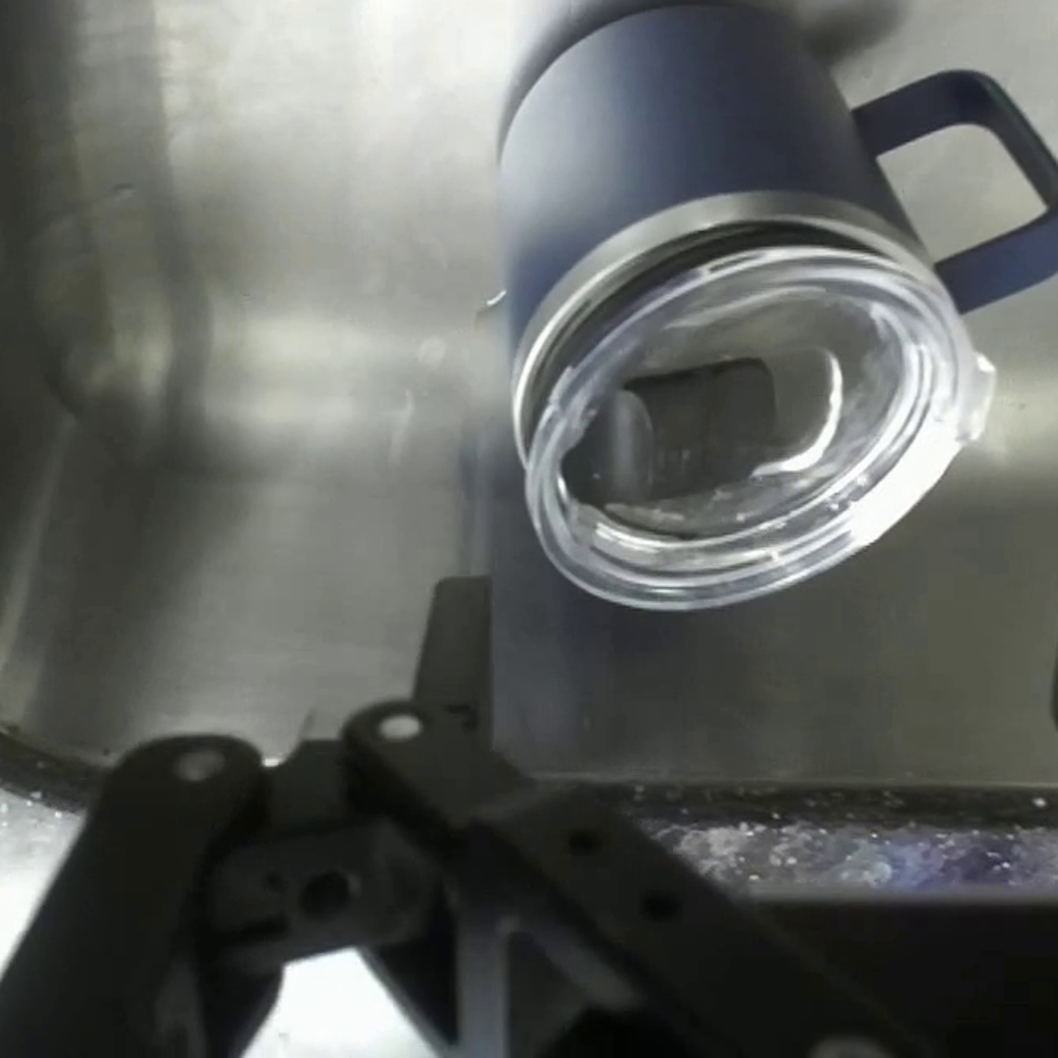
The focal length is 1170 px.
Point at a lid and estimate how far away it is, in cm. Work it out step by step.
Pixel: (766, 408)
Edge pixels: (542, 543), (951, 302)
Size in the image = √((951 - 542)² + (543 - 302)²) = 475 px
Real size ≈ 9.0 cm
Distance = focal length × real size / size in the image = 1170 × 9.0 / 475 = 22.2 cm
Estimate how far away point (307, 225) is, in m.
0.306
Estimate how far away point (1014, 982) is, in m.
0.086
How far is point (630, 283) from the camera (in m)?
0.210
